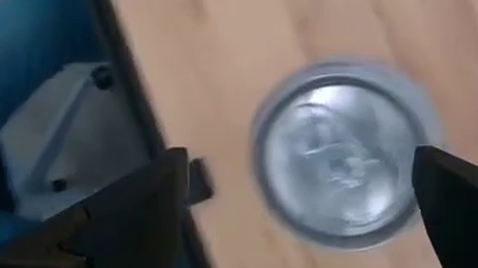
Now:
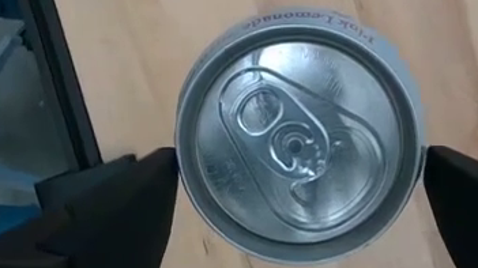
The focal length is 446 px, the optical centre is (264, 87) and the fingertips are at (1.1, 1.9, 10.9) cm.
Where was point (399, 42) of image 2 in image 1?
[417, 42]
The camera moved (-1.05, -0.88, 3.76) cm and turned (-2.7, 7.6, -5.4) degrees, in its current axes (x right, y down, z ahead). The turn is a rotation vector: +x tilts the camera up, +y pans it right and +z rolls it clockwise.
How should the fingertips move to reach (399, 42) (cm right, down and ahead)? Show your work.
In image 1: (417, 42)
Lens distortion: small
Without the rotation = (417, 42) rotated by (2.7, -7.6, 5.4) degrees = (358, 34)
Shift in x = 358 - 399 = -41 px
Pixels from centre = 358 - 264 = 94 px
Depth = (focal length * move right - pixels from centre * move ahead) / shift = (446 * (-1.05) - 94 * 3.76) / (-41) = (-468.3 - 353.44) / (-41) = -821.74 / (-41) = 20.0 cm
Right of the camera = (x - centre x) * depth / focal length = (399 - 264) * 20.0 / 446 = 6.1 cm
Down from the camera = (y - centre y) * depth / focal length = (42 - 87) * 20.0 / 446 = -2.0 cm
From the fingertips = (right, down, depth) - fingertips = (6.1, -2.0, 20.0) - (1.1, 1.9, 10.9) = (5.0, -3.9, 9.1) cm
If I closed now, would that point be between the fingertips? no
